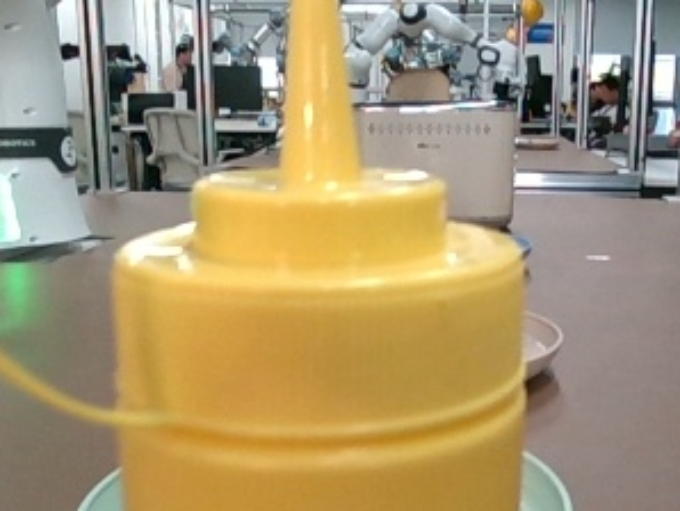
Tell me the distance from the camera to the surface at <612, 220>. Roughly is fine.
139 centimeters
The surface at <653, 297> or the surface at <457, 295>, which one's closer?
the surface at <457, 295>
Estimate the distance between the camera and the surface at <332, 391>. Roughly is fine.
11 centimeters
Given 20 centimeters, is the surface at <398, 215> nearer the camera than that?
yes
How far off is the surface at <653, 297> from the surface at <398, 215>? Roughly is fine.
79 centimeters
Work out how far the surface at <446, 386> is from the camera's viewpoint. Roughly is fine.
11 centimeters
